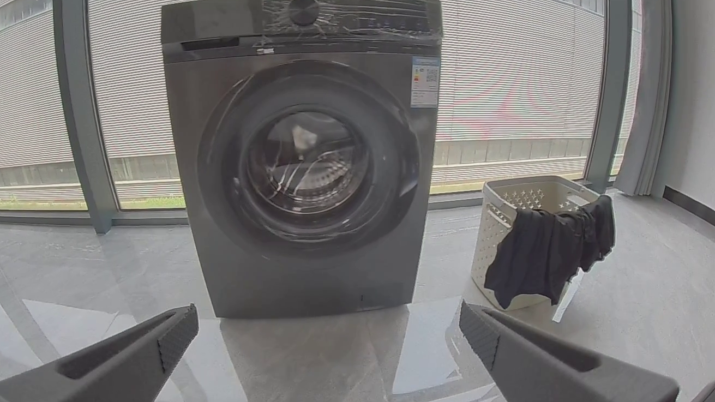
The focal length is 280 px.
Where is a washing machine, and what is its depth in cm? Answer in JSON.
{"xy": [302, 101], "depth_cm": 56.5}
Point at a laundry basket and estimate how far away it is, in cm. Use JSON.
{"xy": [553, 194], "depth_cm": 83.8}
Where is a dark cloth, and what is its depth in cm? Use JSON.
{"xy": [542, 252], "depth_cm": 58.3}
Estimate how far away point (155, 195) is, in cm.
130.4
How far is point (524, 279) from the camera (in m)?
0.611
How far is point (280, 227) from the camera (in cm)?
65.8
